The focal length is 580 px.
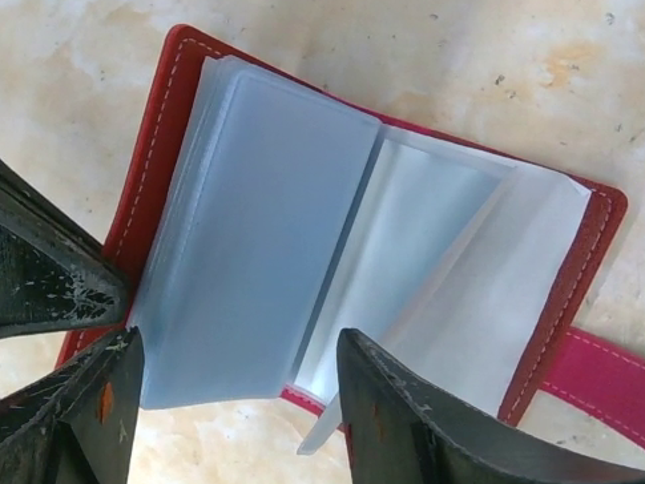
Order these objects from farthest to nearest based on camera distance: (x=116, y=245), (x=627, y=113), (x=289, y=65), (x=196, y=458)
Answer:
(x=196, y=458)
(x=289, y=65)
(x=627, y=113)
(x=116, y=245)

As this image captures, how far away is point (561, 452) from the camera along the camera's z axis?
7.7 cm

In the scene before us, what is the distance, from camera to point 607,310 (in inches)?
6.99

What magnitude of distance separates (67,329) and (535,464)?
11.1 centimetres

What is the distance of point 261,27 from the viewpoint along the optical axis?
0.20 meters

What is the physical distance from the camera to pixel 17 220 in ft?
0.38

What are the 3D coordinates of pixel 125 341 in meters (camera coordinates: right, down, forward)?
(-0.044, 0.022, 0.124)

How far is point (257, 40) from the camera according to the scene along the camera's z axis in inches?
7.95

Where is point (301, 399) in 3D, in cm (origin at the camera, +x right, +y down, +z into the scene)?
(-0.8, 5.6, 20.5)

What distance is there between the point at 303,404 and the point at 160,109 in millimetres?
118

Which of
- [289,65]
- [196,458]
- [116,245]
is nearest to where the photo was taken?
[116,245]

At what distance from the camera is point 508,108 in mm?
181

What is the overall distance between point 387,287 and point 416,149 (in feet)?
0.14

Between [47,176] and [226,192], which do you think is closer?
[226,192]

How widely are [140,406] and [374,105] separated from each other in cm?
11.8

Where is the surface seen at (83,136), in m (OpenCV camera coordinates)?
(-0.097, -0.043, 0.225)

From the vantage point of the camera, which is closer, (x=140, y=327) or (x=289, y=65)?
(x=140, y=327)

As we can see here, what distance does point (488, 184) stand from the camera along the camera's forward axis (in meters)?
0.17

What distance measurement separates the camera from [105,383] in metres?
0.10

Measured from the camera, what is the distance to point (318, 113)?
159 mm

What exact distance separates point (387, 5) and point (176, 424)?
17.1cm

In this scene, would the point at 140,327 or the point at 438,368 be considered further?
the point at 438,368

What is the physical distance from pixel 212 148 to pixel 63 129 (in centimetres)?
12.3
